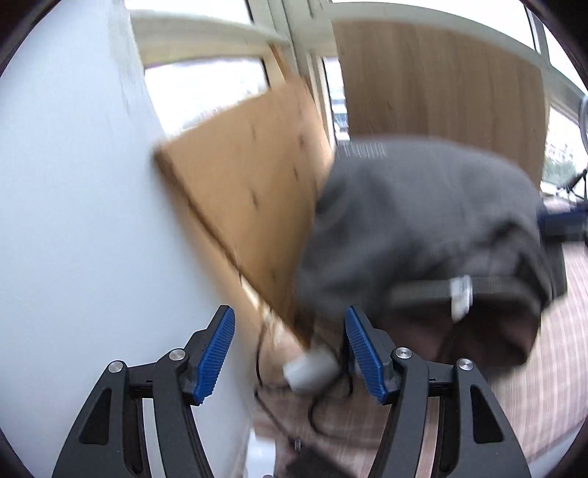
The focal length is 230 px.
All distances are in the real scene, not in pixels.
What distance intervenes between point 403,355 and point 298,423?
20.2 cm

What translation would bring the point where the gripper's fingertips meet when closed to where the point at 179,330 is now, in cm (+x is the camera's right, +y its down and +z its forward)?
(-8.2, 2.5, 1.2)

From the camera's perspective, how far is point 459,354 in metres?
0.12

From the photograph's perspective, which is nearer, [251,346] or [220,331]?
[220,331]

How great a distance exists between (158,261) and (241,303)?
4.39 inches

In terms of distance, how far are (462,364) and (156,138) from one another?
212mm

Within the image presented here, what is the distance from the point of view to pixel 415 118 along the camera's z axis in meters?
0.37

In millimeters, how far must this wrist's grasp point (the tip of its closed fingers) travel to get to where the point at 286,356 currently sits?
158

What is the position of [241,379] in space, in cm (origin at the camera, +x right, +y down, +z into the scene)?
(-5.4, 14.0, 20.8)

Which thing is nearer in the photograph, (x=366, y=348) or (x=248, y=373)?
(x=366, y=348)

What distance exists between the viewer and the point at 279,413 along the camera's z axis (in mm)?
205

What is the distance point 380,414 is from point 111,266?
0.896ft

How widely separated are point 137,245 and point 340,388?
23.7 centimetres

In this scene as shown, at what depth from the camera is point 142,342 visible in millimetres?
110

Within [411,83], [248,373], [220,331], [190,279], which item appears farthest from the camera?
[411,83]

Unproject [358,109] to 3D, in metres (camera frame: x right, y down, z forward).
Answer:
(0.146, -0.307, 0.414)

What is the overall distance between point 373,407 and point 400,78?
1.804ft

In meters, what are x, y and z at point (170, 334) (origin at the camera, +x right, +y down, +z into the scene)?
(-0.086, 0.060, 0.134)

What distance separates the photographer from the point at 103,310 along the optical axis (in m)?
0.09

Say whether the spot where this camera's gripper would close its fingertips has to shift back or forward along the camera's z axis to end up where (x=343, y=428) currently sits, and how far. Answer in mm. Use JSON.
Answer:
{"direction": "forward", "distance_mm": 50}

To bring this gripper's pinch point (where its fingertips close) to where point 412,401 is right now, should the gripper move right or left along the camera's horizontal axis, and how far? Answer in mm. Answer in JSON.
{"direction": "right", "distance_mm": 34}

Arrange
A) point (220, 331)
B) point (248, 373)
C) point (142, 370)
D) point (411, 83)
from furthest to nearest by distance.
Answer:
point (411, 83) > point (248, 373) > point (220, 331) > point (142, 370)

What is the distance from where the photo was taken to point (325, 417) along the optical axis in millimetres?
193

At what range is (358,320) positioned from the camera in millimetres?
92

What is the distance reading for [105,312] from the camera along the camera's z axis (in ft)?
0.29

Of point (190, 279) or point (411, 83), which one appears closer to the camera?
point (190, 279)

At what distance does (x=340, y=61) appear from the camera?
1.148ft
